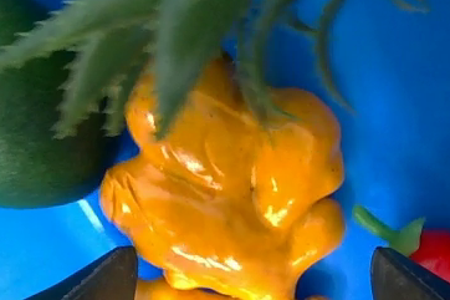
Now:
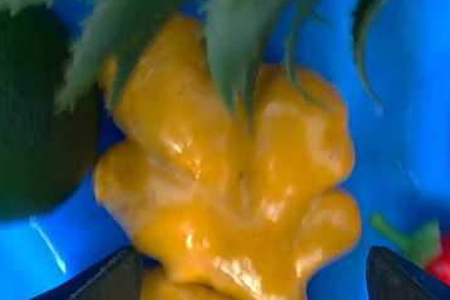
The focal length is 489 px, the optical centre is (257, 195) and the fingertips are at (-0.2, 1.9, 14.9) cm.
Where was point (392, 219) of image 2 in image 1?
[381, 215]
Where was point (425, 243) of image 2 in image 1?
[409, 238]
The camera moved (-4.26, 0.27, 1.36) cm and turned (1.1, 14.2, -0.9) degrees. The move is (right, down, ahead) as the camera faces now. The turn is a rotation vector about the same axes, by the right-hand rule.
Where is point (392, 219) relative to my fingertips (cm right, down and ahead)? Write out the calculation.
Same point in image 1: (381, 215)
Lens distortion: small
Without the rotation = (381, 215) rotated by (-1.1, -14.2, 0.9) degrees = (257, 225)
Parallax in x = 257 − 392 = -135 px
Pixels from centre = 257 − 257 = 0 px
Depth = (focal length × move right − pixels from centre × move ahead) ÷ parallax = (489 × (-4.26) − 0 × 1.36) ÷ (-135) = (-2083.14 − 0) ÷ (-135) = -2083.14 ÷ (-135) = 15.4 cm
Right of the camera = (x − centre x) × depth ÷ focal length = (392 − 257) × 15.4 ÷ 489 = 4.3 cm
Down from the camera = (y − centre y) × depth ÷ focal length = (219 − 195) × 15.4 ÷ 489 = 0.8 cm
Offset = (right, down, depth) − fingertips = (4.3, 0.8, 15.4) − (-0.2, 1.9, 14.9) = (4.5, -1.1, 0.5) cm
Between the fingers? maybe
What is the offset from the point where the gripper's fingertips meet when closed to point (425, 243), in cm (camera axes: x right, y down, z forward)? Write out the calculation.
Same point in image 1: (409, 238)
Lens distortion: small
Without the rotation = (409, 238) rotated by (-1.1, -14.2, 0.9) degrees = (283, 247)
Parallax in x = 283 − 425 = -142 px
Pixels from centre = 283 − 257 = 26 px
Depth = (focal length × move right − pixels from centre × move ahead) ÷ parallax = (489 × (-4.26) − 26 × 1.36) ÷ (-142) = (-2083.14 − 35.36) ÷ (-142) = -2118.5 ÷ (-142) = 14.9 cm
Right of the camera = (x − centre x) × depth ÷ focal length = (425 − 257) × 14.9 ÷ 489 = 5.1 cm
Down from the camera = (y − centre y) × depth ÷ focal length = (243 − 195) × 14.9 ÷ 489 = 1.5 cm
Offset = (right, down, depth) − fingertips = (5.1, 1.5, 14.9) − (-0.2, 1.9, 14.9) = (5.3, -0.4, 0.0) cm
Between the fingers? no
